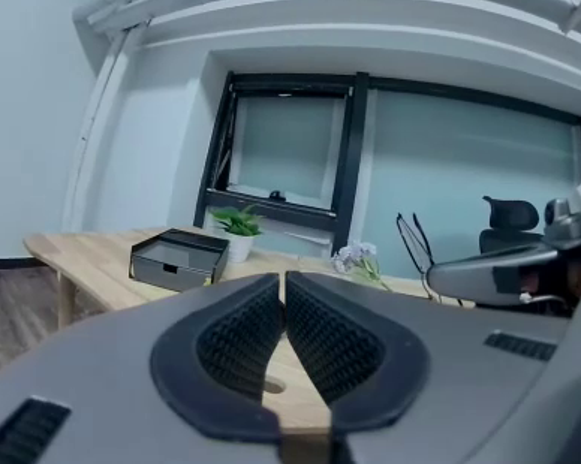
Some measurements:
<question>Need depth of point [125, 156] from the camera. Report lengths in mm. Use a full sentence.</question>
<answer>In camera coordinates, point [125, 156] has a depth of 1291 mm.</answer>
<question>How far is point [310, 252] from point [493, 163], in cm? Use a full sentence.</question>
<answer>The estimated distance from point [493, 163] to point [310, 252] is 123.5 cm.</answer>
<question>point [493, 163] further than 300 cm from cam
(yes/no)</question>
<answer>No</answer>
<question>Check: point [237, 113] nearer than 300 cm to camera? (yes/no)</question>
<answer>Yes</answer>
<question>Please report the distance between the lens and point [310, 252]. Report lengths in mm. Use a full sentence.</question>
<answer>Looking through the camera, point [310, 252] is about 1373 mm away.</answer>
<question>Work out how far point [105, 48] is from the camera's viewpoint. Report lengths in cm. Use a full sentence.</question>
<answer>In camera coordinates, point [105, 48] has a depth of 112.6 cm.</answer>
